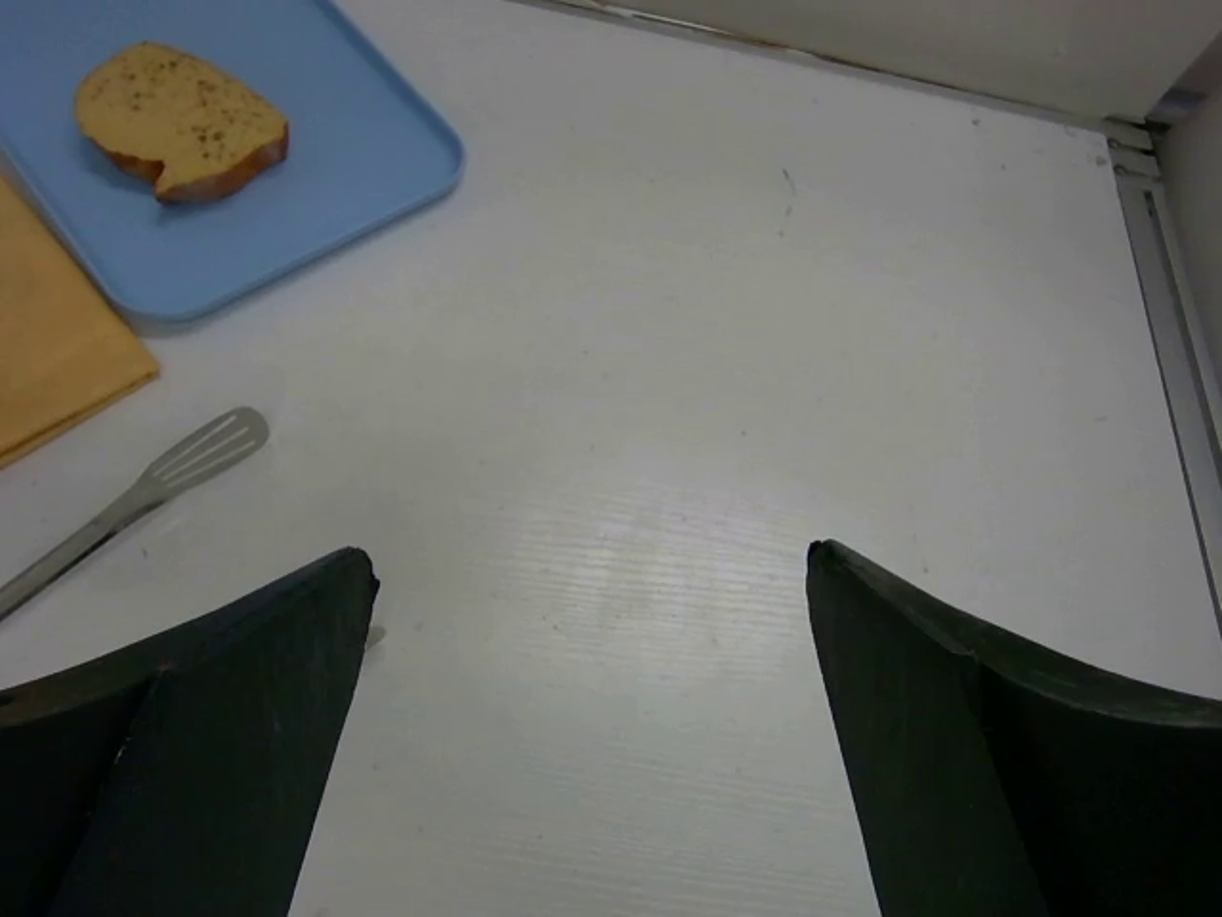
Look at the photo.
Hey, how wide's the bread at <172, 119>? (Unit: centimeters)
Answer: 10.7 cm
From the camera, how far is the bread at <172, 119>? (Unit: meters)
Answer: 0.424 m
